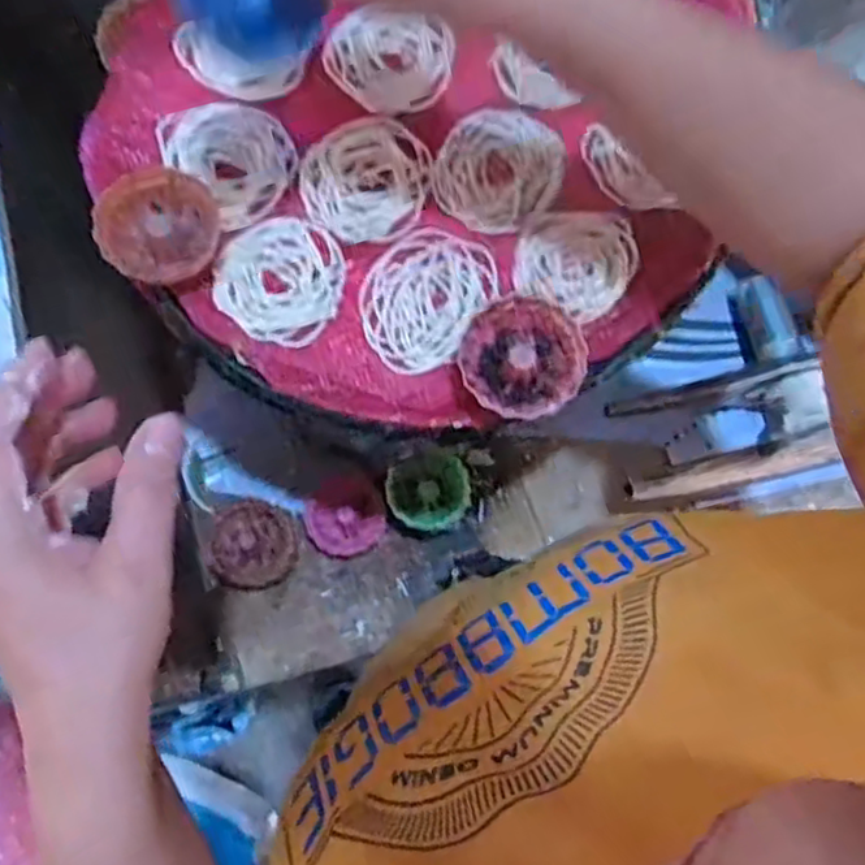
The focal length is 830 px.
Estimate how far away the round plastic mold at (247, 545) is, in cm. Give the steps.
Endpoints: (203, 549), (300, 549)
Physical span ~ 7.4 cm
Span in the image = 300 - 203 = 97 px
Depth = focal length * physical span / span in the image = 830 * 7.4 / 97 = 63.3 cm
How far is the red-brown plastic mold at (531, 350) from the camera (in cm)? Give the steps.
Endpoints: (456, 357), (588, 357)
Physical span ~ 6.7 cm
Span in the image = 588 - 456 = 132 px
Depth = focal length * physical span / span in the image = 830 * 6.7 / 132 = 42.1 cm
